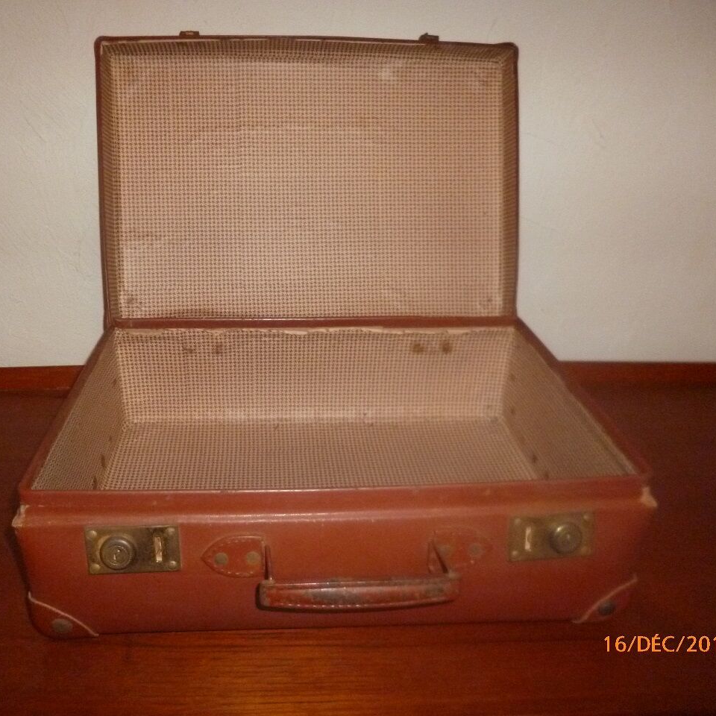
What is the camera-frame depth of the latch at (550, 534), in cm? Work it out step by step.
Edge pixels: (508, 539), (592, 534)
True size parallel to the image plane ≈ 6.5 cm
Size in pixels = √((592 − 508)² + (539 − 534)²) = 84 px
Focal length ≈ 660 px
Depth = focal length × true size ÷ size in pixels = 660 × 6.5 ÷ 84 = 51.1 cm
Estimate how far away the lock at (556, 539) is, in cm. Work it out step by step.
Edge pixels: (509, 539), (592, 533)
True size parallel to the image plane ≈ 6.5 cm
Size in pixels = √((592 − 509)² + (539 − 533)²) = 83 px
Depth = focal length × true size ÷ size in pixels = 660 × 6.5 ÷ 83 = 51.7 cm
